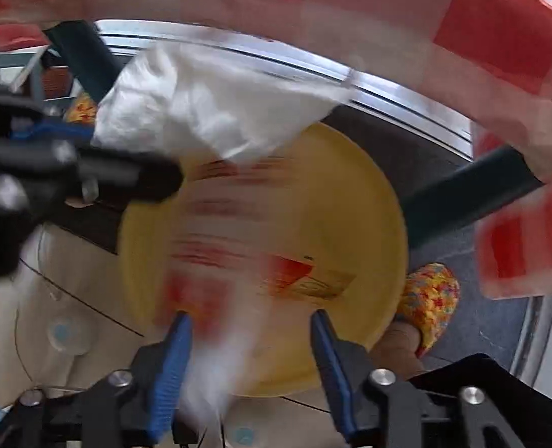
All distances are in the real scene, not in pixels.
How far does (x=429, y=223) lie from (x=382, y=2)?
29.4cm

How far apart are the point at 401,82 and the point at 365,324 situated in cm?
18.2

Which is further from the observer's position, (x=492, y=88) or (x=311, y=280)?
(x=311, y=280)

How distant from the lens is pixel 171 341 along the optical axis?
9.8cm

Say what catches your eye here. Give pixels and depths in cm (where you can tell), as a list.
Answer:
- blurred red-and-white wrapper (202, 303)
- yellow bin (352, 187): 25.2 cm

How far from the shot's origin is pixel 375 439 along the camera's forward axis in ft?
0.210

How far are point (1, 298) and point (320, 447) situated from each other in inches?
25.51

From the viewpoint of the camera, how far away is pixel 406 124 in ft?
1.677

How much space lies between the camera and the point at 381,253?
0.240 m

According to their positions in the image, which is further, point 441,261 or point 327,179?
point 441,261

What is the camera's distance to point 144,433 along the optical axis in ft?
0.192

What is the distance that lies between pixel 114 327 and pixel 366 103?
578mm

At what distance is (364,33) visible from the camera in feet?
0.326

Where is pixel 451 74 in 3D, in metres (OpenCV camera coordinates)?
(0.070, -0.059, 0.098)

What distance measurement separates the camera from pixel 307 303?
342 millimetres

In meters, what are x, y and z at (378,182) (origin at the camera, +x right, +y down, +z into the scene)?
(0.079, -0.033, 0.231)

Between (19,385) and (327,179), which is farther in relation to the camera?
(19,385)

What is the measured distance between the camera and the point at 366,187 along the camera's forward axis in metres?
0.240
